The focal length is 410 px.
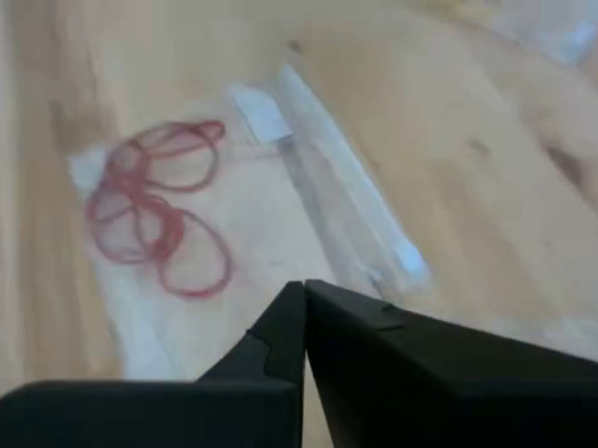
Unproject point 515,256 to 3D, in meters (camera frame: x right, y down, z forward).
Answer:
(0.106, 0.016, 0.208)

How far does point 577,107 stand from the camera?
237mm

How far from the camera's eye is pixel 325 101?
253 mm

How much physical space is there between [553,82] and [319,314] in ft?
0.771

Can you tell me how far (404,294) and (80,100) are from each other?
24.8 centimetres

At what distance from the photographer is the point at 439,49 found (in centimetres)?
26.1

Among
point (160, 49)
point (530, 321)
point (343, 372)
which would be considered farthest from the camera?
point (160, 49)

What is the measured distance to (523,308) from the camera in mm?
199

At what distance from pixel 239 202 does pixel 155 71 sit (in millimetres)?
123

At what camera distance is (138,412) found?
34 mm

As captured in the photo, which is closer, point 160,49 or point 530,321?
point 530,321

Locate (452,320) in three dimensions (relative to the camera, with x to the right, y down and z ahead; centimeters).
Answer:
(7.3, 4.6, 19.9)

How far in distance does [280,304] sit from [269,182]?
0.500ft

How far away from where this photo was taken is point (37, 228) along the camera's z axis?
235 mm

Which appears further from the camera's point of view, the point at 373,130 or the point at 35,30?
the point at 35,30

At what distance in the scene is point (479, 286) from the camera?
0.669 ft

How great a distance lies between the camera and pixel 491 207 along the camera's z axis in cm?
21.9
